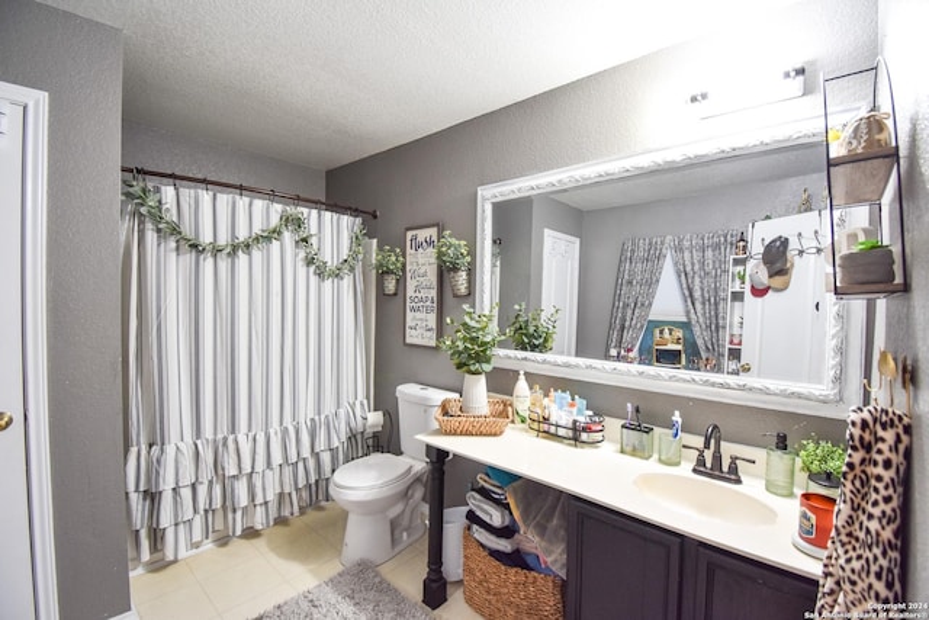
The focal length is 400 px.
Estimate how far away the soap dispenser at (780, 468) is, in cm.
127.1
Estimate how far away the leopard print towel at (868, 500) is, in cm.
73.9
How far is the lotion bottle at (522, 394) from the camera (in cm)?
192.4
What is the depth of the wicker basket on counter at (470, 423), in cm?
177.3
